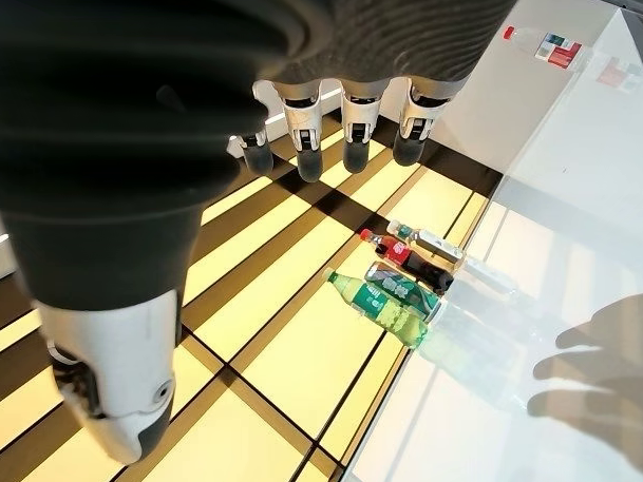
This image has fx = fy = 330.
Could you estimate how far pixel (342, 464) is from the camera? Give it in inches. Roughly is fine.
22 inches
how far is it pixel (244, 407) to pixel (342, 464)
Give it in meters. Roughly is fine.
0.19 meters
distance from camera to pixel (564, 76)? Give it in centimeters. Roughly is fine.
88 centimeters
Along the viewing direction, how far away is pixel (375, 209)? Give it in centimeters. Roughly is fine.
103 centimeters
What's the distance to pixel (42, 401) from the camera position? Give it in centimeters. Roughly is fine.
53 centimeters
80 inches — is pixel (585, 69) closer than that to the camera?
yes
